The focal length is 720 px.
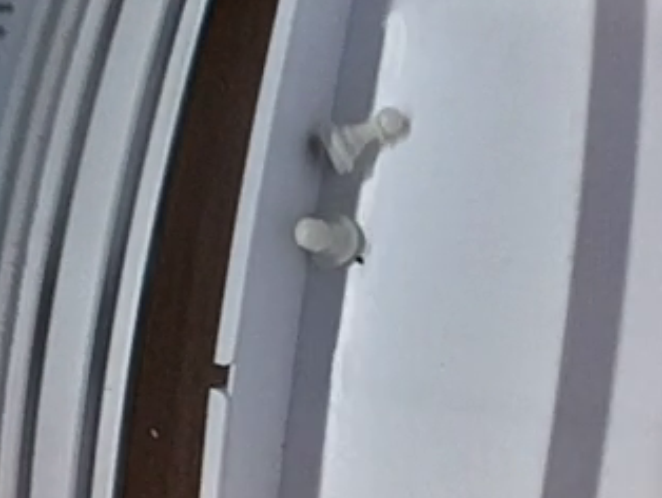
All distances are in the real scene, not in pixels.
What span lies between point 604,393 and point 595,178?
0.06 m

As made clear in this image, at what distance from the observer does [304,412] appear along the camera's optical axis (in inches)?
8.35

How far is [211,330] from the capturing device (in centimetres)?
22.9

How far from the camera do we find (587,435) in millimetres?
184

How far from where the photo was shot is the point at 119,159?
0.25 metres

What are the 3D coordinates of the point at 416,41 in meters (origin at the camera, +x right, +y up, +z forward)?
(0.026, 0.063, 0.211)

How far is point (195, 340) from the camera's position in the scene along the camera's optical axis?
231 millimetres

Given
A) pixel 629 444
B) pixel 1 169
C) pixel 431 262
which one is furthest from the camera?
pixel 1 169

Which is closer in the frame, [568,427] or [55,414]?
[568,427]

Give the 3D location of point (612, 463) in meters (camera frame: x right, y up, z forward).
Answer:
(0.075, -0.061, 0.181)

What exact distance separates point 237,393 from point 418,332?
0.178 ft

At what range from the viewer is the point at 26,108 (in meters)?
0.27

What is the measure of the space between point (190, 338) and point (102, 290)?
0.132 ft

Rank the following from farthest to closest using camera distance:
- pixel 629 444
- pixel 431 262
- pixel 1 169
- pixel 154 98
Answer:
pixel 1 169 > pixel 154 98 > pixel 431 262 > pixel 629 444

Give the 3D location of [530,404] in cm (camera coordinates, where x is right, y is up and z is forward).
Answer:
(5.4, -4.4, 19.0)

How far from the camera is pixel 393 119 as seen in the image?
8.29 inches

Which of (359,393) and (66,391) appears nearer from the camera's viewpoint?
(359,393)

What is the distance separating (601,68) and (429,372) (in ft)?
0.33

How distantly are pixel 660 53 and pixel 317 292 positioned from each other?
12.4 centimetres

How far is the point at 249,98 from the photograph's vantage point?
0.23 m

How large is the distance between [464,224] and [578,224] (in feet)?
0.11

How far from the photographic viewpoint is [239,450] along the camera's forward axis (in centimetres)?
18.9

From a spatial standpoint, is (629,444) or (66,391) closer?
(629,444)
